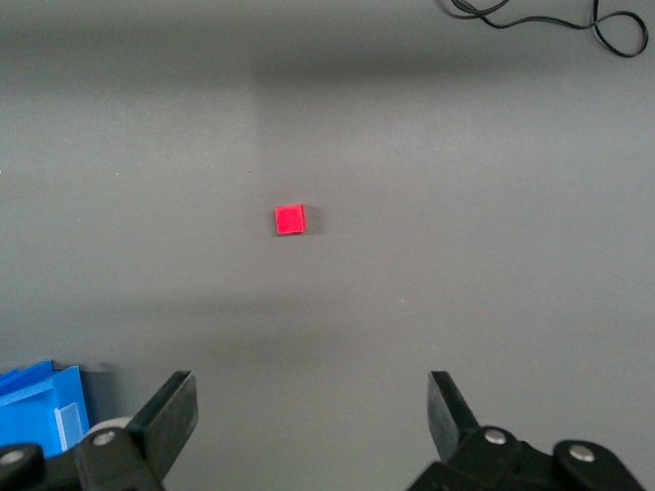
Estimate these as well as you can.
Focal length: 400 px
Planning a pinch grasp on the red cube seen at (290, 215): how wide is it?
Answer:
approx. 38 millimeters
